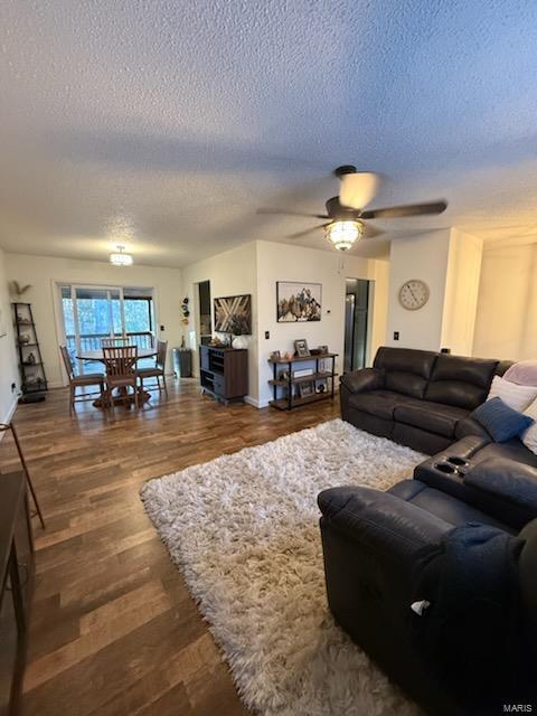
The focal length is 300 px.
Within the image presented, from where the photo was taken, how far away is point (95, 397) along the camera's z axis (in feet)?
16.2

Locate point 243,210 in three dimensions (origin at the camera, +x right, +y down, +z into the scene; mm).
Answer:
(-257, -1500, 3023)

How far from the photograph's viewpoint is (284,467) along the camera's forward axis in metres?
2.71

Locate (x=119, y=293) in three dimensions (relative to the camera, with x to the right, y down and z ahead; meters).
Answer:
(-3.10, -1.33, 6.15)

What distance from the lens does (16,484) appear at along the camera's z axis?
1.49 meters

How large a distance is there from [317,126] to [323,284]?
11.4 feet

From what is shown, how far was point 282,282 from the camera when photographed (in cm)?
452

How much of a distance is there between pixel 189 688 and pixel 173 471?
1652 millimetres

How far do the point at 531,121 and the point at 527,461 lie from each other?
203 cm

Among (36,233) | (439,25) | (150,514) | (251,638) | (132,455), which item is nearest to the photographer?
(439,25)

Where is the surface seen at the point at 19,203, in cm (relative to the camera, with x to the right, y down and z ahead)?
(-232, -144, 276)

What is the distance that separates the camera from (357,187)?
189cm

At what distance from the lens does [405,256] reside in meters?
4.21

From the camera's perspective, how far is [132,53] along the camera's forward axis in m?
1.20

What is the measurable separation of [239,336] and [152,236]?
6.10 feet

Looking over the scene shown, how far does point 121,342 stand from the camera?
613 cm

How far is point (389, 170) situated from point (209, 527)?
9.39ft

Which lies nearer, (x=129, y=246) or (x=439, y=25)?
(x=439, y=25)

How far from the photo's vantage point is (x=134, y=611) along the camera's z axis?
146cm

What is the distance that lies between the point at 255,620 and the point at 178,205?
3.18m

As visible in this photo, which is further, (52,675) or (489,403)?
(489,403)

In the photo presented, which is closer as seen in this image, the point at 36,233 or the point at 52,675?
the point at 52,675

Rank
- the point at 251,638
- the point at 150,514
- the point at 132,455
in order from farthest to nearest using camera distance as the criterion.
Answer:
the point at 132,455, the point at 150,514, the point at 251,638
